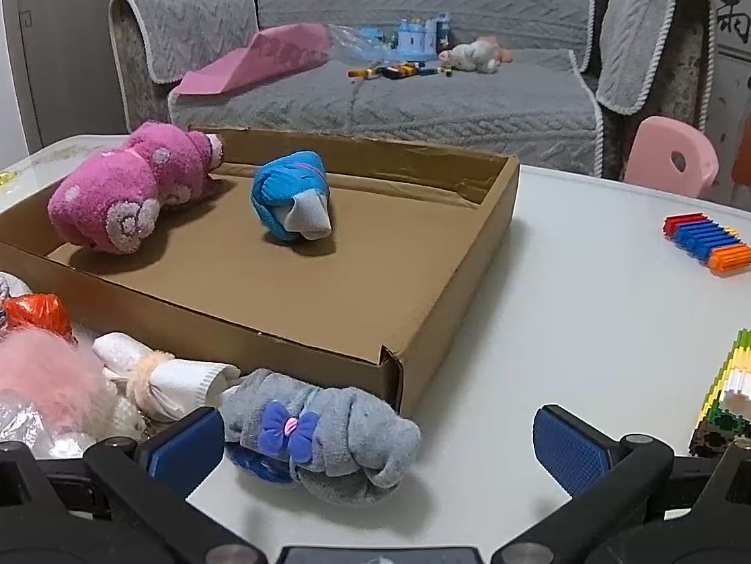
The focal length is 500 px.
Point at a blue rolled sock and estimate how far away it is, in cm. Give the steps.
Pixel: (288, 200)
Endpoints: (253, 208), (329, 190)
Size in pixels = sqrt((329 - 253)^2 + (208 - 190)^2) = 78 px
Actual size: about 5.0 cm
Distance = focal length * actual size / size in pixels = 500 * 5.0 / 78 = 32.1 cm
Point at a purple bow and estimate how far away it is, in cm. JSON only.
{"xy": [275, 430], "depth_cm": 15.4}
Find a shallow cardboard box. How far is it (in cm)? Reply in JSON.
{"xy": [436, 301], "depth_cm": 19.2}
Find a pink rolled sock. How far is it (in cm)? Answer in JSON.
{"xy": [127, 187], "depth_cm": 29.1}
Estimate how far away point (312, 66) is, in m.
1.317
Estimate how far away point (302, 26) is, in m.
1.184
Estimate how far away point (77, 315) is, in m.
0.239
